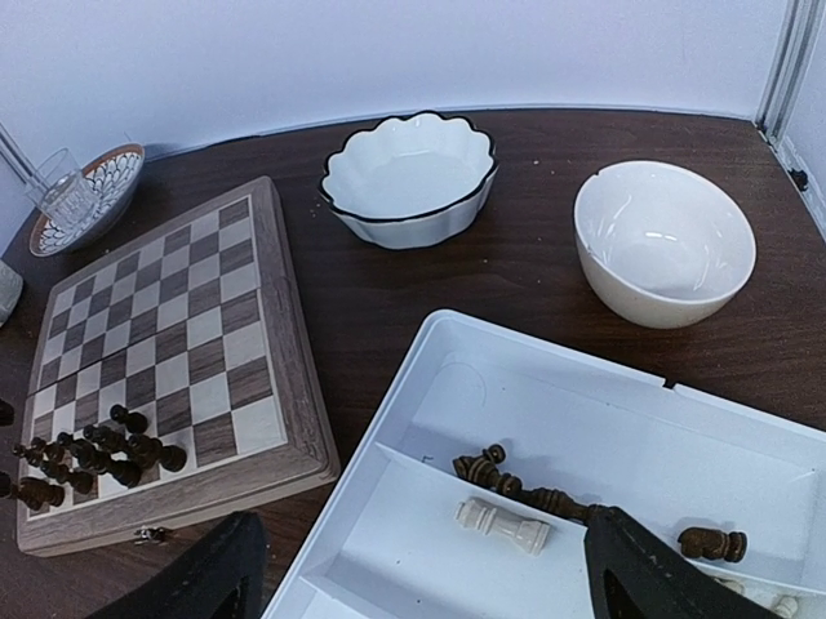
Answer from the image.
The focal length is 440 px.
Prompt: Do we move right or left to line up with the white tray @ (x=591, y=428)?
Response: right

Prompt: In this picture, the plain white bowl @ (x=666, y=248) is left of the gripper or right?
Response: right

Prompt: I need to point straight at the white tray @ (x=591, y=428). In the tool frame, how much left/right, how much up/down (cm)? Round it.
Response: 10 right, 7 down

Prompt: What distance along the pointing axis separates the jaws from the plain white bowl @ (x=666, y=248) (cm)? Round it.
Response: 20

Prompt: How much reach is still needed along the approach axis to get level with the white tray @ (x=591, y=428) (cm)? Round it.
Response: 12

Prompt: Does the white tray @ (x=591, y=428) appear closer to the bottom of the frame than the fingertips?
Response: no

